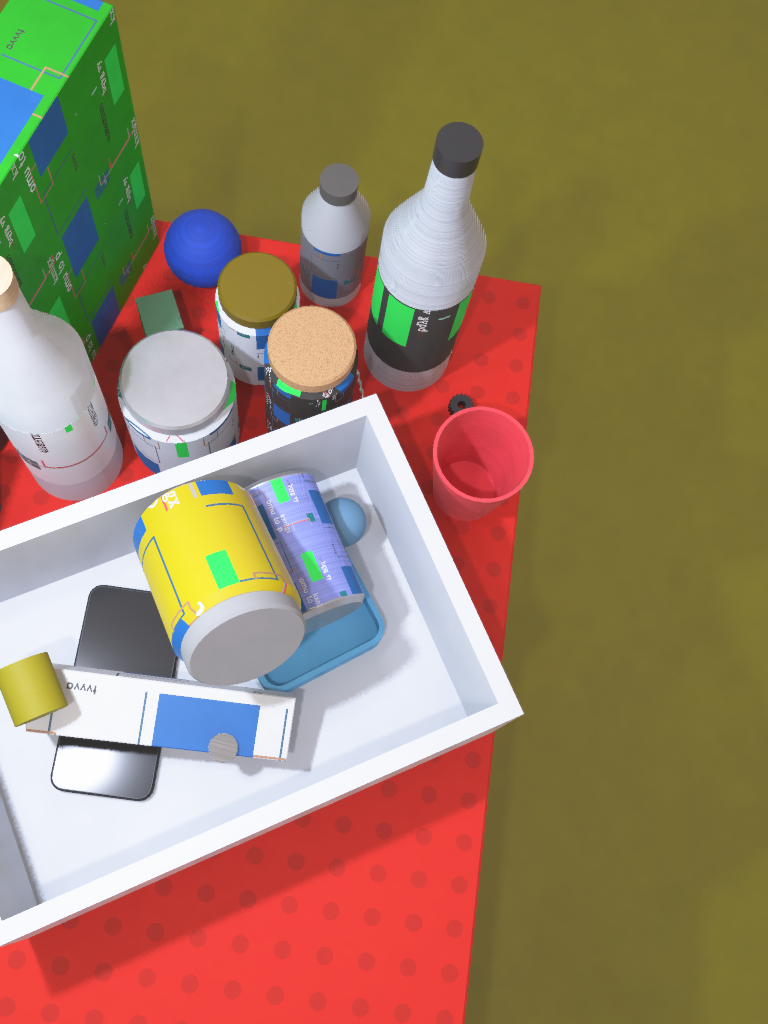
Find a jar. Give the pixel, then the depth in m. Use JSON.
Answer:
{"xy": [252, 309], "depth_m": 0.840}

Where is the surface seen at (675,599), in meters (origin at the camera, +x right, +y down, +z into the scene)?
(0.430, 0.129, 1.617)

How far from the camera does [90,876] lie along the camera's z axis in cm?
81.7

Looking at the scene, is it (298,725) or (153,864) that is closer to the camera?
(153,864)

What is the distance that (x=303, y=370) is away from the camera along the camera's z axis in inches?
31.37

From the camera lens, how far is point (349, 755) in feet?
2.824

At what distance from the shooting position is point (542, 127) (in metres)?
1.845

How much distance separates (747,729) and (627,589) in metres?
0.259

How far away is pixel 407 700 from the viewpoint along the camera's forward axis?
0.878m

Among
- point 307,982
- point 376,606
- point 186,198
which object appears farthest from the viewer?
point 186,198

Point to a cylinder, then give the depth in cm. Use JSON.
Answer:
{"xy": [31, 689], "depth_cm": 74.6}

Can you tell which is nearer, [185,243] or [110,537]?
[110,537]

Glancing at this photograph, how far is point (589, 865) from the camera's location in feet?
4.893

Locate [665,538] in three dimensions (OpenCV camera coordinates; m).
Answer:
(0.422, 0.040, 1.644)

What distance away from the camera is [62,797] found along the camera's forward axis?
83.2cm

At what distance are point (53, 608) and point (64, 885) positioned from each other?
8.29 inches

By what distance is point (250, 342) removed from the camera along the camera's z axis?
0.867 metres

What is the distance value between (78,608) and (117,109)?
1.245 feet

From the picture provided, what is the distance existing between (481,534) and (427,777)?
0.677ft
